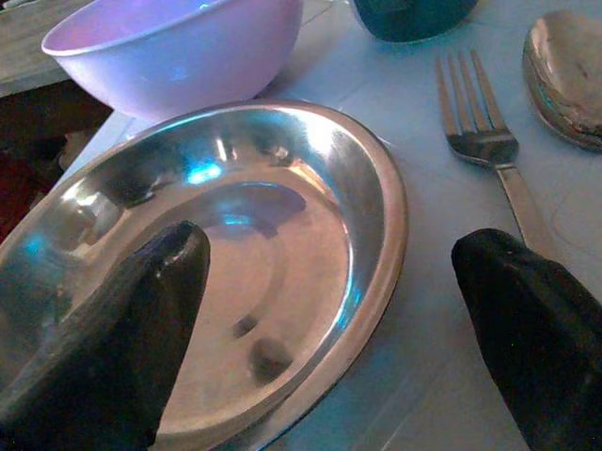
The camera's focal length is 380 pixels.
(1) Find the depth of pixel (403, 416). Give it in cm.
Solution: ~9.2 cm
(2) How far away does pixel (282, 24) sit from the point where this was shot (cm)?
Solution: ~19.0 cm
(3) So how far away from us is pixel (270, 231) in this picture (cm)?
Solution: ~15.4 cm
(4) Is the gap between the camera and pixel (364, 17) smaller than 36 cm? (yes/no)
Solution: yes
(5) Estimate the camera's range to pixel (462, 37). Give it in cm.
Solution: ~20.5 cm
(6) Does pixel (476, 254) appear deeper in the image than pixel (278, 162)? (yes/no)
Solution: no
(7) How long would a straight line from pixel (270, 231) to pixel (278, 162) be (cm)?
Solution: ~3.5 cm
